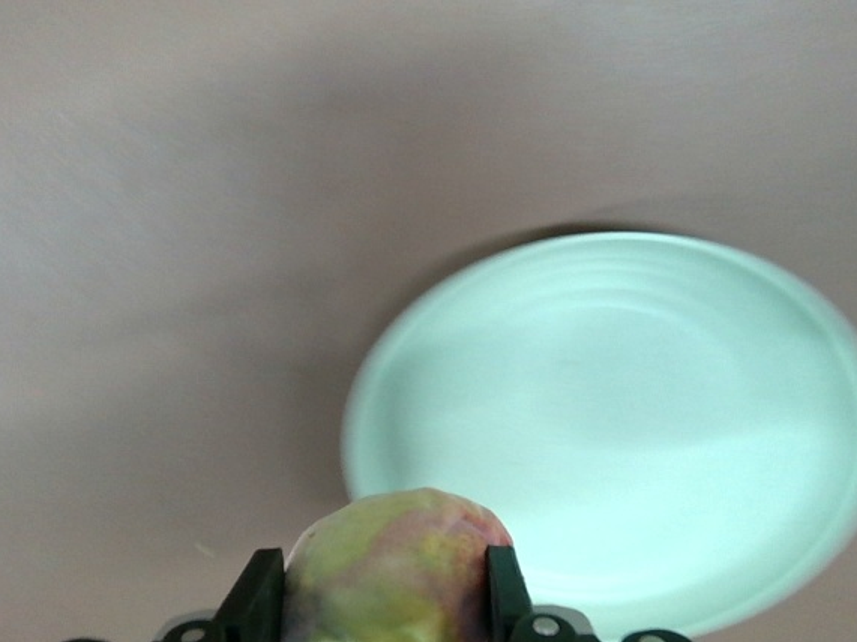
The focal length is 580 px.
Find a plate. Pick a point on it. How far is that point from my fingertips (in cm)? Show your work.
Where the fingertips would meet: pixel (384, 573), depth: about 16.4 cm
Plate: pixel (664, 411), depth: about 26.6 cm
Ahead = object depth - fingertip depth = 26.6 - 16.4 = 10.2 cm
Right of the fingertips: about 12.2 cm
Down from the fingertips: about -3.7 cm
Straight-line distance = sqrt(ahead^2 + right^2 + down^2) = sqrt(10.2^2 + 12.2^2 + (-3.7)^2) = 16.3 cm
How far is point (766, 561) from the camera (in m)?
0.279
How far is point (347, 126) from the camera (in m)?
0.230
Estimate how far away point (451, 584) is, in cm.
13.5
